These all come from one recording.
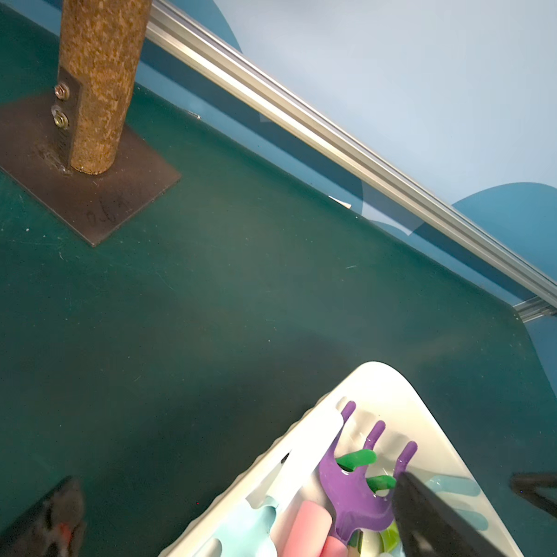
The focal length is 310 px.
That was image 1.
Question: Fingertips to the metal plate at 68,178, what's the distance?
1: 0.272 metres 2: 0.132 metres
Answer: 1: 0.272 metres

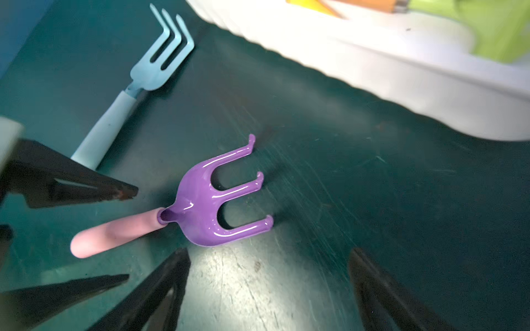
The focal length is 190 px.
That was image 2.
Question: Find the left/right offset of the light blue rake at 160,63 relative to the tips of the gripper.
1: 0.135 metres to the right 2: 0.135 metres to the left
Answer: 2: 0.135 metres to the left

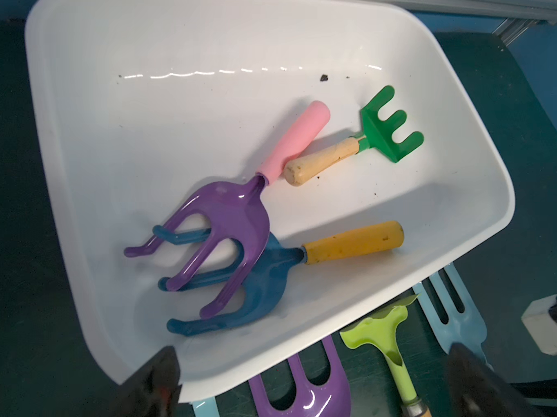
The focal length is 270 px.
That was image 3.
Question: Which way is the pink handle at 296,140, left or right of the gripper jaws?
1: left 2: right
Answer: 1: left

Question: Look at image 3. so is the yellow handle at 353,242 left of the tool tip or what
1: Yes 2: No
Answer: 2: No

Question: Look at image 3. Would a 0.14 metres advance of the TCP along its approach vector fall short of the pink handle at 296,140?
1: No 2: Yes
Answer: 2: Yes

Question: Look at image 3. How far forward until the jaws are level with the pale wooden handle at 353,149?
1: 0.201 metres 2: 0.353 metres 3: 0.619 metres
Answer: 1: 0.201 metres

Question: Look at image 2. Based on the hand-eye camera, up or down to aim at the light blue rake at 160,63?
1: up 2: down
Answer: 1: up

